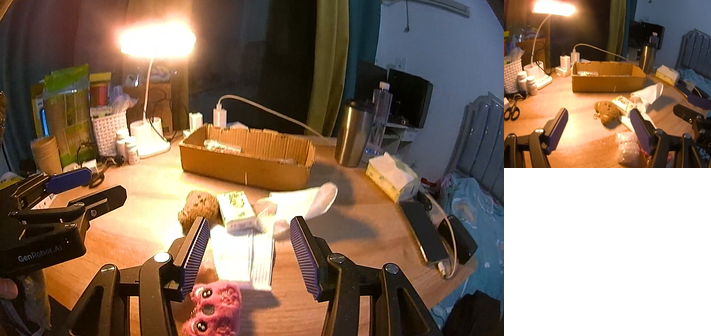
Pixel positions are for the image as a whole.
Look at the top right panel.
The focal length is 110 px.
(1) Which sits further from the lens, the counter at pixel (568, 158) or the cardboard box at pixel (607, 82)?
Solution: the cardboard box
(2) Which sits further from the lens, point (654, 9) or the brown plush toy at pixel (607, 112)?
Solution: point (654, 9)
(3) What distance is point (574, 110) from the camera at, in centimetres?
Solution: Roughly 27.9 cm from the viewpoint.
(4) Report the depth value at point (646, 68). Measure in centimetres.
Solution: Around 54.2 cm.
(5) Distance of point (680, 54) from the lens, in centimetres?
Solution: The depth is 173.4 cm.
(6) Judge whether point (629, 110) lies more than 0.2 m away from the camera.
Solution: Yes.
